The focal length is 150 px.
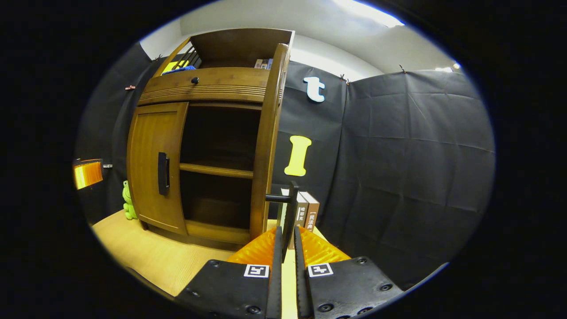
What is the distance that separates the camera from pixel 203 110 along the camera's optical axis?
405 mm

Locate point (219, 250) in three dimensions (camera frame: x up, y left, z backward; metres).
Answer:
(-0.402, 0.265, -0.434)

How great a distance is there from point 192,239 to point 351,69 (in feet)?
7.492

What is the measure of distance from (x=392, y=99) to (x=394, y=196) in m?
0.723

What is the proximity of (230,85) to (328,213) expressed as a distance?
1.189m

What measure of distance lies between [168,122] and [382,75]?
53.42 inches

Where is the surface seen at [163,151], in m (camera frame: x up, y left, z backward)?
(0.041, 0.375, -0.326)

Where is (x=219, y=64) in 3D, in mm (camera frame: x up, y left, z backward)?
(759, 438, -669)

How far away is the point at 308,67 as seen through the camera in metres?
0.985

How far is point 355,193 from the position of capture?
916 millimetres

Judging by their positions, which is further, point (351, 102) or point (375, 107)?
point (351, 102)

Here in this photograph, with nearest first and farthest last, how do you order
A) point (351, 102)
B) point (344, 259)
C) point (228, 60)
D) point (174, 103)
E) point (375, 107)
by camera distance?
point (344, 259), point (174, 103), point (228, 60), point (375, 107), point (351, 102)

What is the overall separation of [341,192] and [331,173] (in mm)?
192

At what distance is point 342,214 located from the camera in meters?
0.980

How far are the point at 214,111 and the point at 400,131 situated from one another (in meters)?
0.983

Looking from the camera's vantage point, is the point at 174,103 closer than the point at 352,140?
Yes

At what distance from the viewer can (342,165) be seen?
1051 millimetres

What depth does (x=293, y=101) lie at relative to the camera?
0.956 meters

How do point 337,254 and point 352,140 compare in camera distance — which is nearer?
point 337,254

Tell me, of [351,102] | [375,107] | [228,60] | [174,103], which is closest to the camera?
[174,103]

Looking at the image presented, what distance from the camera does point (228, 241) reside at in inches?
16.43

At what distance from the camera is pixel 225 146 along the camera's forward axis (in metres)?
0.728

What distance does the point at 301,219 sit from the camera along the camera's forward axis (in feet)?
1.674
